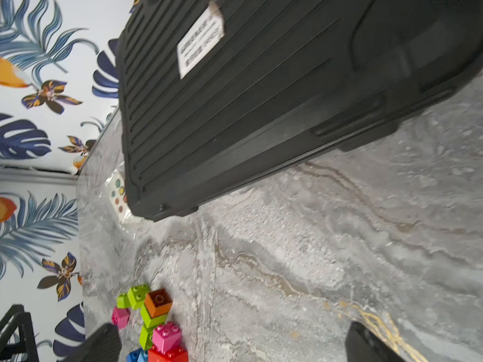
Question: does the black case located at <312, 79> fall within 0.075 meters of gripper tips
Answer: No.

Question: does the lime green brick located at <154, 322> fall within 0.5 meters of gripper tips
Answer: Yes.

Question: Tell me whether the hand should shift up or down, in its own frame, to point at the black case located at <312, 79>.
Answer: Up.

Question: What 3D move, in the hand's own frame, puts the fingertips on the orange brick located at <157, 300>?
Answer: Left 0.126 meters, down 0.209 meters, forward 0.209 meters.

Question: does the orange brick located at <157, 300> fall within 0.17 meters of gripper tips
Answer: No.

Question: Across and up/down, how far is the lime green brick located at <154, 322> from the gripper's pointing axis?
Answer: Left 0.128 meters, down 0.235 meters.

